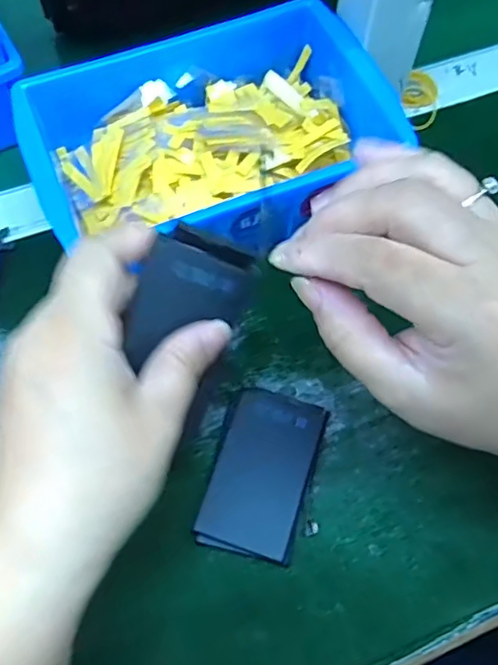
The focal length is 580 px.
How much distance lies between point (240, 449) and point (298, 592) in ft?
0.238

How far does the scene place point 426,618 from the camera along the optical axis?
10.63 inches

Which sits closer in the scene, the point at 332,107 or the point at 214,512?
the point at 214,512

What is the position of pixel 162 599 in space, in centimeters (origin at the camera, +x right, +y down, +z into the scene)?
(-4.1, 12.6, 27.5)

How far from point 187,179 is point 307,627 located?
24.9 cm

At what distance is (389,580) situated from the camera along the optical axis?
277 millimetres

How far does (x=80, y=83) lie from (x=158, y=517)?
0.847 feet

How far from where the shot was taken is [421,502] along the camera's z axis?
0.296m

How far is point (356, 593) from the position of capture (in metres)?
0.274

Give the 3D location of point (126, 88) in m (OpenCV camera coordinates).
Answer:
(-0.078, -0.155, 0.371)

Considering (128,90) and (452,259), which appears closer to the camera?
(452,259)

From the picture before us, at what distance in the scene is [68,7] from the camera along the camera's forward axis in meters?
0.432

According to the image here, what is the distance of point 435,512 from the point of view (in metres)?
0.293

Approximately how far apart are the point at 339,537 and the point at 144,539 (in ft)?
0.314

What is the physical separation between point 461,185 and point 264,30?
0.775ft

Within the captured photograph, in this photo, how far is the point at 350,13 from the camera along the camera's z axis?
0.350m

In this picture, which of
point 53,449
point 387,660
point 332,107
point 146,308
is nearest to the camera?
point 53,449

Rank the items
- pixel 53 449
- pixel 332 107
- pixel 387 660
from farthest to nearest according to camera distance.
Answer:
pixel 332 107
pixel 387 660
pixel 53 449

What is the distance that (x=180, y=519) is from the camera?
0.948ft

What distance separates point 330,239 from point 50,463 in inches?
4.54

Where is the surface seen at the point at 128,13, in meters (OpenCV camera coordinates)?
(-0.102, -0.268, 0.491)

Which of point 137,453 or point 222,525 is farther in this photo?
point 222,525

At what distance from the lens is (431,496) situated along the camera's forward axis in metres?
0.296
